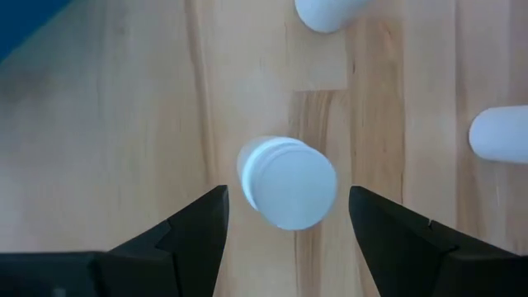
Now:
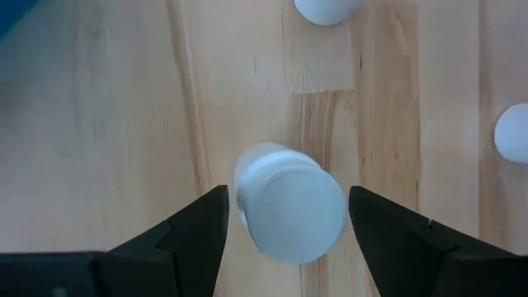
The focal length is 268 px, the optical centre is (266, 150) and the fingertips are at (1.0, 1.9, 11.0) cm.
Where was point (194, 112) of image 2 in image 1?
[205, 106]
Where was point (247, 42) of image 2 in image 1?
[255, 44]
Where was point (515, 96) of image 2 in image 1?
[487, 101]
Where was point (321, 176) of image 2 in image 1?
[315, 156]
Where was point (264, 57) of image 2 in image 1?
[269, 58]
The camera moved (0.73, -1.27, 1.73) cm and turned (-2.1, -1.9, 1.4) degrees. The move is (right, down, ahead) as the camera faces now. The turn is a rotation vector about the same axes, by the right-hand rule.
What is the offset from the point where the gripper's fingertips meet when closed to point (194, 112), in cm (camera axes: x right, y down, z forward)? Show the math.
In image 1: (205, 106)
Lens distortion: small
Without the rotation = (205, 106) rotated by (2.1, 1.9, -1.4) degrees = (213, 98)
Shift in x = 213 - 194 = 19 px
Pixels from centre = 213 - 266 = -53 px
Depth = (focal length * move right - pixels from centre * move ahead) / shift = (268 * 0.73 - (-53) * 1.73) / 19 = (195.64 - (-91.69)) / 19 = 287.33 / 19 = 15.1 cm
Right of the camera = (x - centre x) * depth / focal length = (194 - 266) * 15.1 / 268 = -4.1 cm
Down from the camera = (y - centre y) * depth / focal length = (112 - 150) * 15.1 / 268 = -2.1 cm
Offset = (right, down, depth) - fingertips = (-4.1, -2.1, 15.1) - (1.0, 1.9, 11.0) = (-5.1, -4.0, 4.1) cm
Between the fingers? no
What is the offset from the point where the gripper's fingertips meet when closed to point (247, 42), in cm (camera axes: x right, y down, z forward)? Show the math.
In image 1: (255, 44)
Lens distortion: small
Without the rotation = (255, 44) rotated by (2.1, 1.9, -1.4) degrees = (261, 33)
Shift in x = 261 - 247 = 14 px
Pixels from centre = 261 - 266 = -5 px
Depth = (focal length * move right - pixels from centre * move ahead) / shift = (268 * 0.73 - (-5) * 1.73) / 14 = (195.64 - (-8.65)) / 14 = 204.29 / 14 = 14.6 cm
Right of the camera = (x - centre x) * depth / focal length = (247 - 266) * 14.6 / 268 = -1.0 cm
Down from the camera = (y - centre y) * depth / focal length = (42 - 150) * 14.6 / 268 = -5.9 cm
Offset = (right, down, depth) - fingertips = (-1.0, -5.9, 14.6) - (1.0, 1.9, 11.0) = (-2.0, -7.8, 3.6) cm
Between the fingers? no
